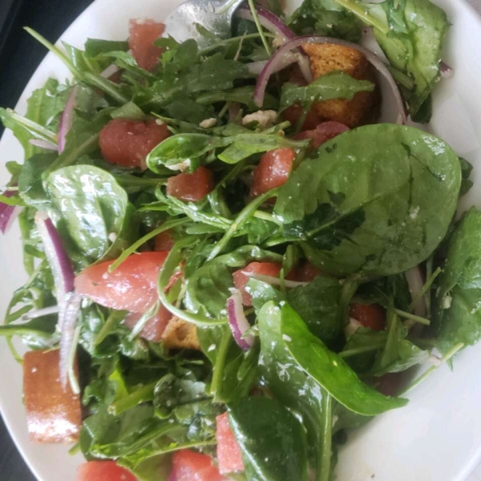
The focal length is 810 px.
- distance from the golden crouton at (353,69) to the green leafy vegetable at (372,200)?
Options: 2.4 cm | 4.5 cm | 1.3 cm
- 4.5 cm
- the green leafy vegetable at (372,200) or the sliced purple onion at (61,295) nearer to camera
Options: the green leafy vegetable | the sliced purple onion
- the green leafy vegetable
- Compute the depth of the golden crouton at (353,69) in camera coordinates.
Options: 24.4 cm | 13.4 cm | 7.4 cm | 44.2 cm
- 24.4 cm
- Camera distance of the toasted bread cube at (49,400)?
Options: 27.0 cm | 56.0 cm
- 27.0 cm
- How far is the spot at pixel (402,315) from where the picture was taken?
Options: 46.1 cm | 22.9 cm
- 22.9 cm
